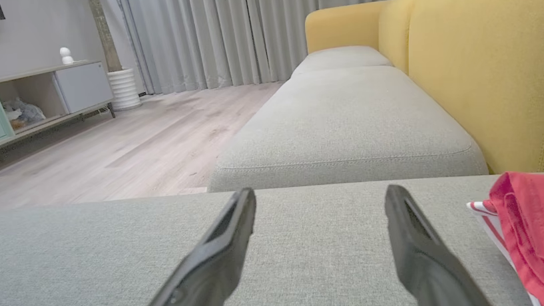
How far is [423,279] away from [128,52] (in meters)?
4.26

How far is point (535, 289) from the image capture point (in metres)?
0.17

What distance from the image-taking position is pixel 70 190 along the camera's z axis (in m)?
1.61

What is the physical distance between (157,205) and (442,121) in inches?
22.72

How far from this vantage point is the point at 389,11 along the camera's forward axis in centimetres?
201.1

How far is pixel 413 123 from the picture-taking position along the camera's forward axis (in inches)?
25.99

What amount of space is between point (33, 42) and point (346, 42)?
8.012ft

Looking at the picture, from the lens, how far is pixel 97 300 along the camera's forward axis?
0.29 metres

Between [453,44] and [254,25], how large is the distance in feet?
9.96

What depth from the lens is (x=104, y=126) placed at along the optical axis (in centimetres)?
277.1

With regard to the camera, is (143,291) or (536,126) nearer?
(143,291)

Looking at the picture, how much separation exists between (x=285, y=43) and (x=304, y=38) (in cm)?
21.6

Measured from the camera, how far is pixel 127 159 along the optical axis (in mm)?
1912

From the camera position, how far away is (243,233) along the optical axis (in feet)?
0.31

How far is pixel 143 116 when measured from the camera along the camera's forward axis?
291.5cm

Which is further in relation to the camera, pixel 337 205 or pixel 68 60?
pixel 68 60

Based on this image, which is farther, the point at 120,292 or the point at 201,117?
the point at 201,117

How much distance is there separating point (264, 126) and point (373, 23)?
2166 mm

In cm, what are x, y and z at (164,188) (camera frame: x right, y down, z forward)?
(-45.1, 15.3, 145.6)

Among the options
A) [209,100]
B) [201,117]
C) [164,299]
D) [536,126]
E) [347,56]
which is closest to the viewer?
[164,299]

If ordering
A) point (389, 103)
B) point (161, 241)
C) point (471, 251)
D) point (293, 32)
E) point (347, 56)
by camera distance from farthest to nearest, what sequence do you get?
point (293, 32), point (347, 56), point (389, 103), point (161, 241), point (471, 251)

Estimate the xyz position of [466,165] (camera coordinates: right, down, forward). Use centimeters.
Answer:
(35.3, 2.1, 55.6)

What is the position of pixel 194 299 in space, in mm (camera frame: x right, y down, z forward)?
(-16, 31, 71)
